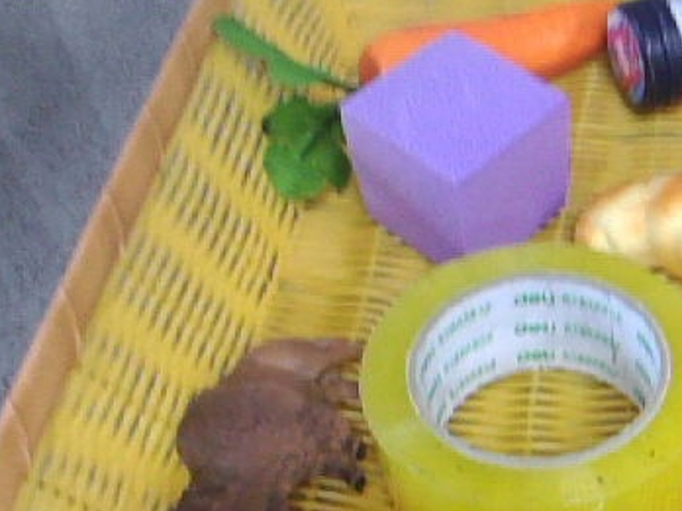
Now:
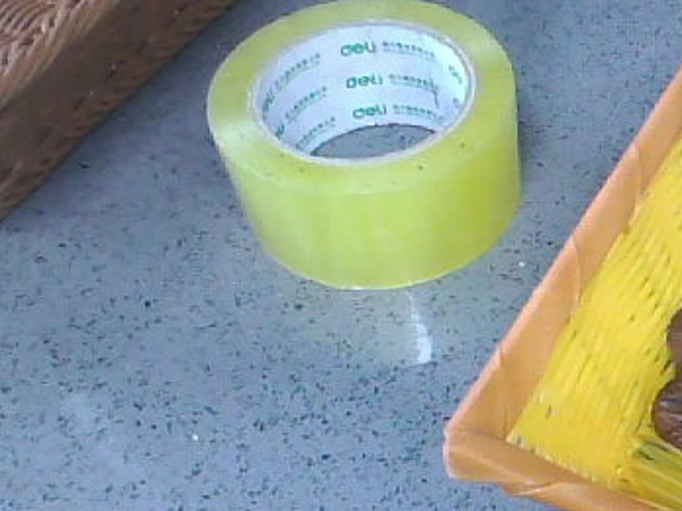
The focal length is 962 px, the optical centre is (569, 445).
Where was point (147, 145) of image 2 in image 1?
out of view
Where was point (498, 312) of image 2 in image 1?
hidden
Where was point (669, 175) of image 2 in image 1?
[119, 296]
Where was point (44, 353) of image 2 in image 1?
out of view
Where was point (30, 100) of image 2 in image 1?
out of view
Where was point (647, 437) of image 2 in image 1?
out of view
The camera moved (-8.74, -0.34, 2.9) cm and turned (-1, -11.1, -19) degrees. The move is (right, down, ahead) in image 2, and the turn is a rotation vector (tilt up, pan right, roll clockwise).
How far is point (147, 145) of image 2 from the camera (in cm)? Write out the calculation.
In image 1: out of view, so can't triangulate
Estimated depth ~ 39.1 cm
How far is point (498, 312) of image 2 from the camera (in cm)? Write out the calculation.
In image 1: hidden, so can't triangulate
Estimated depth ~ 35.0 cm
